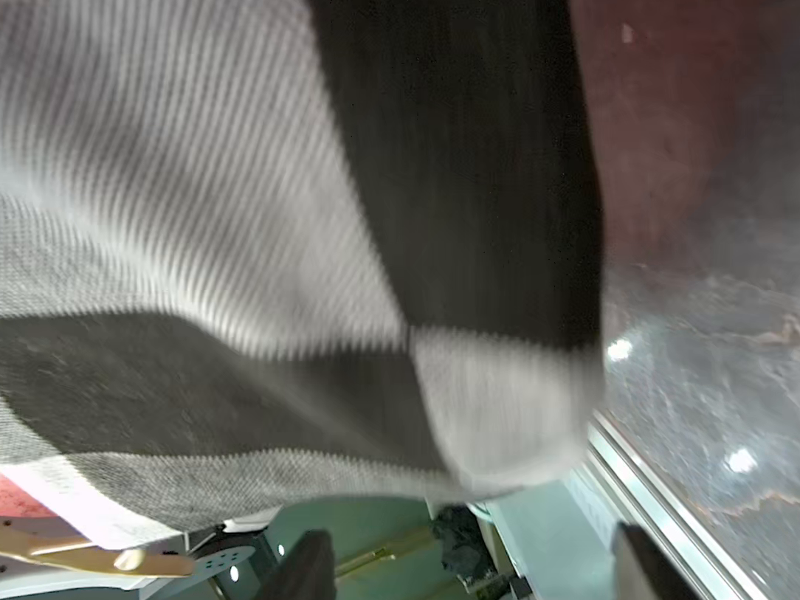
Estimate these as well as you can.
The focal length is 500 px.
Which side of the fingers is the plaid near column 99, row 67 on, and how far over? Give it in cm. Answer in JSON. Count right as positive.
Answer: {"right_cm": -5.1}
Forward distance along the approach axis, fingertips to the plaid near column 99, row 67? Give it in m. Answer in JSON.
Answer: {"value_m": 0.010}
